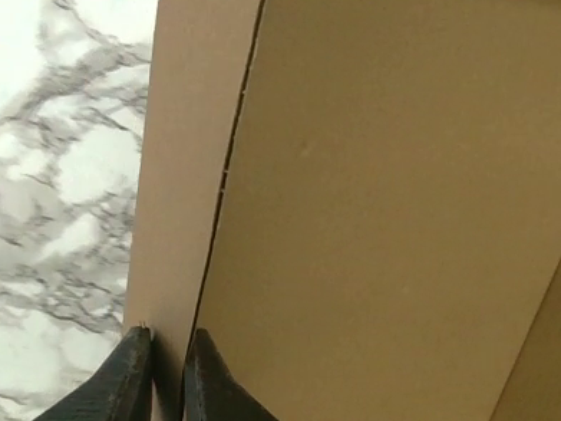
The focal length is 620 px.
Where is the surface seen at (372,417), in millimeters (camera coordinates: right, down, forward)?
(35, 81, 243)

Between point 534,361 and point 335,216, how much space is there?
0.116m

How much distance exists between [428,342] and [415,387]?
2.0 centimetres

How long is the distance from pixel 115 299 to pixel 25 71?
14.0 centimetres

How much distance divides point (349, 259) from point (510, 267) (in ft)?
0.229

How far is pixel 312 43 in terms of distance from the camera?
18.1 cm

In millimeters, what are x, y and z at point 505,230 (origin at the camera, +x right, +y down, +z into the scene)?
(80, 8, 237)

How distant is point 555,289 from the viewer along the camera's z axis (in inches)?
10.00

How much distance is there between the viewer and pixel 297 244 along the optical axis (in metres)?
0.203

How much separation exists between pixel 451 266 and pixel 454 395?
61 millimetres

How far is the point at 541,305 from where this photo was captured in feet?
0.849

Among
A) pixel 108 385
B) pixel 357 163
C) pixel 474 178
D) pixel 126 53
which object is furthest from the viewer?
pixel 126 53

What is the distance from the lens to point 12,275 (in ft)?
1.122

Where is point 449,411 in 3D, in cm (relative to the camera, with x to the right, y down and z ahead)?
(6.9, 8.3, 26.0)

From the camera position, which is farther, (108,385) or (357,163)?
(357,163)

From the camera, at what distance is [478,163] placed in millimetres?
221

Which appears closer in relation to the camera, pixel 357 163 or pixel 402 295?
pixel 357 163

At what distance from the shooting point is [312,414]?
0.745 feet

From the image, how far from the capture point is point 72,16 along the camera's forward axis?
1.124ft

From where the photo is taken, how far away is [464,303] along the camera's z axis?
0.794 feet

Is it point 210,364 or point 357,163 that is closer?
point 210,364

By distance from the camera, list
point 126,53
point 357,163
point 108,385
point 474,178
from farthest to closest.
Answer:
1. point 126,53
2. point 474,178
3. point 357,163
4. point 108,385

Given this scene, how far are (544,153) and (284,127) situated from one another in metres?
0.099
